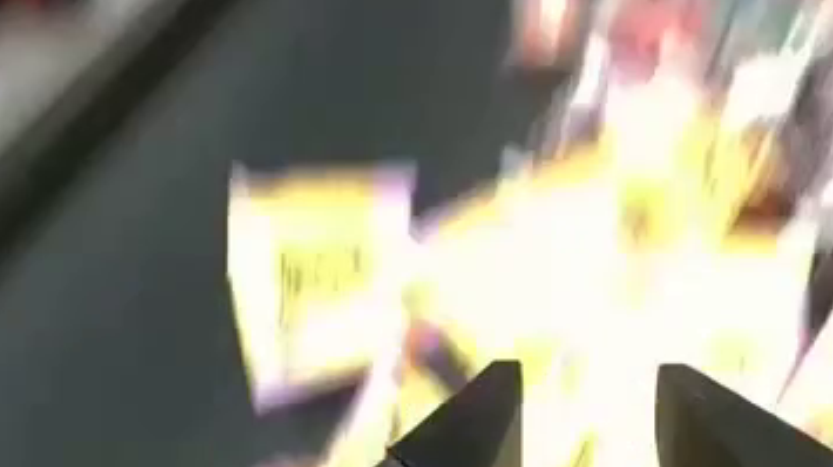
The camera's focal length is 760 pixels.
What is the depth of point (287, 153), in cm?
34.0
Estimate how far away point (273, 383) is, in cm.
26.6
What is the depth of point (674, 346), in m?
0.253
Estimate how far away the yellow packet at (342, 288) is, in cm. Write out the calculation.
Actual size ≈ 6.2 cm
Endpoints: (231, 288), (404, 288)
Apparent size = 404 − 231 = 173 px
Distance from the camera = focal length × actual size / apparent size = 760 × 6.2 / 173 = 27.2 cm
